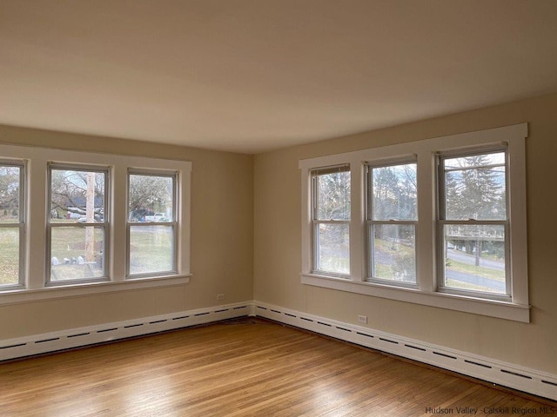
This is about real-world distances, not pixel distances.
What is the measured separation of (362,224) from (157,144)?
2.83 m

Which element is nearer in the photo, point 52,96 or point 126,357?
point 52,96

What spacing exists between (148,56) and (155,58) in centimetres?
5

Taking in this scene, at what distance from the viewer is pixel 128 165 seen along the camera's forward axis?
16.9 ft

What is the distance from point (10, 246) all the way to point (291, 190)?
3.40m

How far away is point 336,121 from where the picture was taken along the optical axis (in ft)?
14.0

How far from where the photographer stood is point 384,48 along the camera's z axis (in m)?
2.46

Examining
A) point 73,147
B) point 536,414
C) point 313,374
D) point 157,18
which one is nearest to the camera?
point 157,18

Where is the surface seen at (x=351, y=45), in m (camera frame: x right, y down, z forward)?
(0.42, -0.95, 2.42)

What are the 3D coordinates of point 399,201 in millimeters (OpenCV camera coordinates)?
(1323, -72, 4551)

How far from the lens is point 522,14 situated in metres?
2.04

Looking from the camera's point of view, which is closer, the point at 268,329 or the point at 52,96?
the point at 52,96

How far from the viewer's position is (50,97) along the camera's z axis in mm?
3422

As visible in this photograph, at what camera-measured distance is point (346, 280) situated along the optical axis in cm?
500

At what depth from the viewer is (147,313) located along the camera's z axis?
17.5 feet

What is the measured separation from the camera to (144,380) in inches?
149

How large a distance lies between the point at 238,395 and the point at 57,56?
2.87 m

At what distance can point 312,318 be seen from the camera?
5.43 metres

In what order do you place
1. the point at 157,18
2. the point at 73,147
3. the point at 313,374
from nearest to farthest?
the point at 157,18 < the point at 313,374 < the point at 73,147

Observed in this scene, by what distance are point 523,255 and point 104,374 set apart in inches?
155

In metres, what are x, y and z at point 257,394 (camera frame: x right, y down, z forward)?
(-0.18, 1.57, 3.49)

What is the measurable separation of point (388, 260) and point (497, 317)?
1.28 m

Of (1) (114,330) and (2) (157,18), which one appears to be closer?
(2) (157,18)
